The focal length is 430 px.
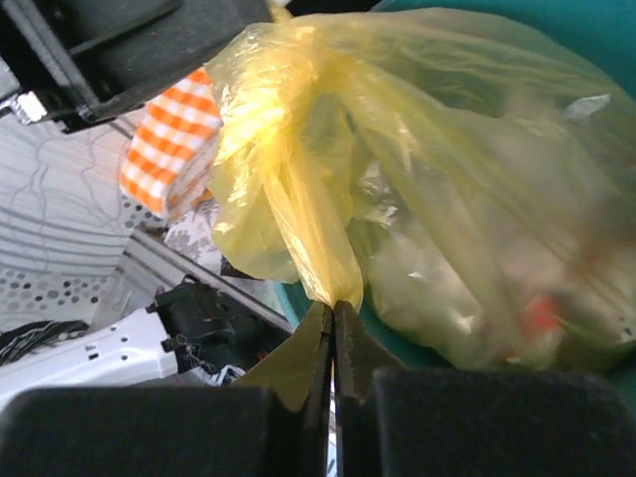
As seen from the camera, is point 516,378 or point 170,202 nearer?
point 516,378

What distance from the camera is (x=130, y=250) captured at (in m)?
0.72

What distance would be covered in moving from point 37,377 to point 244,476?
390mm

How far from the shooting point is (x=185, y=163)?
1.998 feet

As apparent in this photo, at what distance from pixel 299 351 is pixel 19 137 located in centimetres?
64.8

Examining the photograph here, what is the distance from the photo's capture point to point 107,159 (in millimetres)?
686

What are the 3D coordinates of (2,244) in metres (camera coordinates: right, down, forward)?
(-0.440, 0.009, 0.611)

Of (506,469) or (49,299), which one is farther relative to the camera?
(49,299)

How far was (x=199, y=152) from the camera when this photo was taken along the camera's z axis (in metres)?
0.62

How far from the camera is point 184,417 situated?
3.1 centimetres

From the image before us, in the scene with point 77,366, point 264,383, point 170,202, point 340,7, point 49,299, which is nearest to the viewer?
point 264,383

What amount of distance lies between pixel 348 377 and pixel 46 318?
760 mm

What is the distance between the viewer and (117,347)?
377mm

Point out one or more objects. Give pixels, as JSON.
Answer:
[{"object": "trash bag", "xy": [451, 182]}]

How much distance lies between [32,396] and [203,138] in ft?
2.00

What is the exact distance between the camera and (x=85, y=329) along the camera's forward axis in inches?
29.49

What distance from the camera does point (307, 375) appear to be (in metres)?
0.08

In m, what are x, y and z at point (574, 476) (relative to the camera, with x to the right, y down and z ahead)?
(0.017, 0.016, 0.028)
